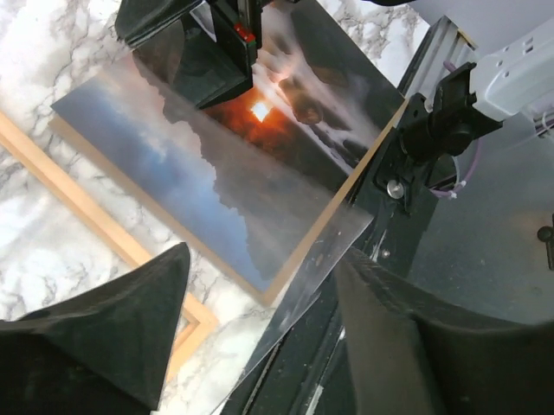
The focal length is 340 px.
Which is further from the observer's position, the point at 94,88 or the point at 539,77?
the point at 94,88

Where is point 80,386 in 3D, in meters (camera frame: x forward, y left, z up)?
(0.067, 0.040, -0.035)

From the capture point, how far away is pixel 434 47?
0.62m

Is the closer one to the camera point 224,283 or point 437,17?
point 224,283

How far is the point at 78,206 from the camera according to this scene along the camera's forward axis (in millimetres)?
324

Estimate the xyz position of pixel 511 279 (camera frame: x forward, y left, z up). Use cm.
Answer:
(55.7, -38.5, -11.3)

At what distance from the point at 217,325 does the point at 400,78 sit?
48.1cm

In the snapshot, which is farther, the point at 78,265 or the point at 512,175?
the point at 512,175

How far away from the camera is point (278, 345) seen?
0.39 meters

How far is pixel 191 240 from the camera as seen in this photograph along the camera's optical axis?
1.223ft

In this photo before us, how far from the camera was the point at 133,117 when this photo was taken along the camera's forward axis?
37.7cm

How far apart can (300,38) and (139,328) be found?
49.7 centimetres

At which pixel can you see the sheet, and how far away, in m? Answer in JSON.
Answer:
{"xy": [321, 259], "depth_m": 0.432}

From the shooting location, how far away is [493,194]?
58.6 centimetres

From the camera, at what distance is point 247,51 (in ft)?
0.88

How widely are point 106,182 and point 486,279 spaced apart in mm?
560

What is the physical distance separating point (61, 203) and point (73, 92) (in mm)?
123

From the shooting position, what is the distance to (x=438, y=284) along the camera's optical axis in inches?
19.46
